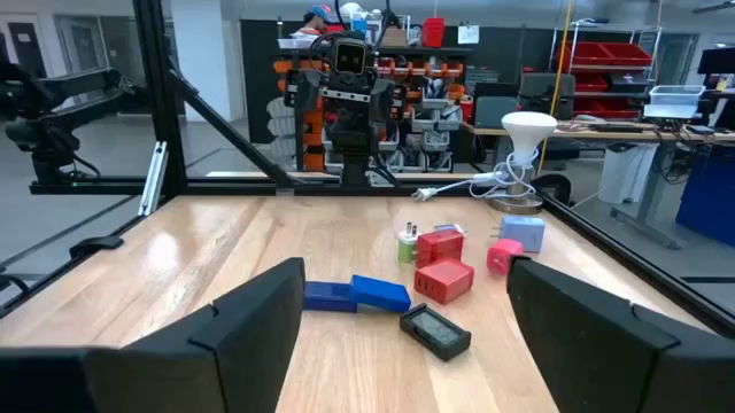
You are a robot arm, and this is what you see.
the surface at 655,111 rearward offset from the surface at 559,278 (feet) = 7.7
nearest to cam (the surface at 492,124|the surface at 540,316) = surface at 540,316
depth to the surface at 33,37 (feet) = 14.3
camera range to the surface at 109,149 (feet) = 11.9
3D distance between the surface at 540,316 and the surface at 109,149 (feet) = 14.5
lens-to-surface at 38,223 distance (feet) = 8.3
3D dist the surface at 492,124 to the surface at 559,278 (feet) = 7.7
